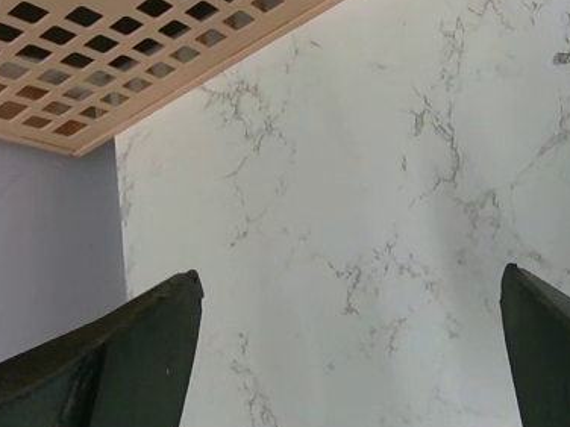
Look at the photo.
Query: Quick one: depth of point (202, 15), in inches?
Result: Maybe 12.8 in.
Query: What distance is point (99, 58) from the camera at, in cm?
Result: Estimated at 34.2 cm.
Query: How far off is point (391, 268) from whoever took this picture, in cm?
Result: Roughly 28.5 cm.
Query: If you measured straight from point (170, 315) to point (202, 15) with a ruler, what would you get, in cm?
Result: Around 23.6 cm.
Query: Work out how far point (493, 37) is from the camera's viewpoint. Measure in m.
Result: Depth: 0.270 m.
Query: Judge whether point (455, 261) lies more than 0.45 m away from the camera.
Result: No
